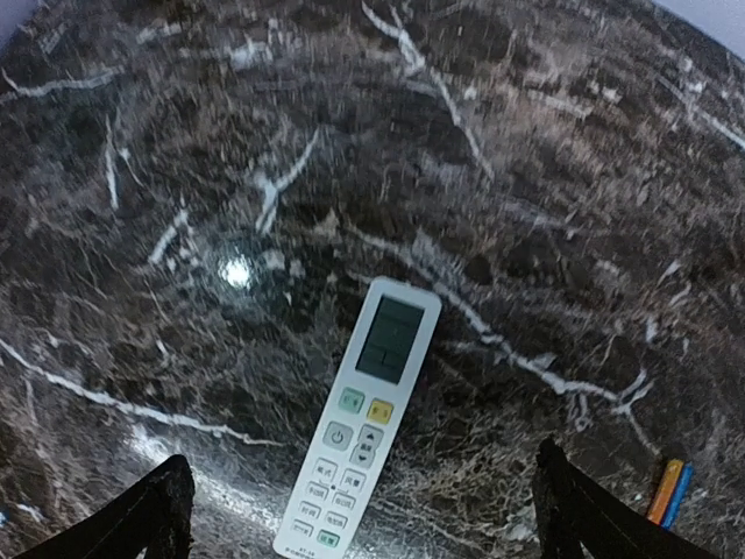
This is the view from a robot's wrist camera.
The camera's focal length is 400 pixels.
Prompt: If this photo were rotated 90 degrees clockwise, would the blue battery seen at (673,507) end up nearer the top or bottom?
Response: bottom

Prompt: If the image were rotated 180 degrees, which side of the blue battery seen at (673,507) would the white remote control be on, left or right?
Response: right

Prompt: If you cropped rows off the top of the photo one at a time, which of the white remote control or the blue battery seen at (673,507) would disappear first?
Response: the white remote control

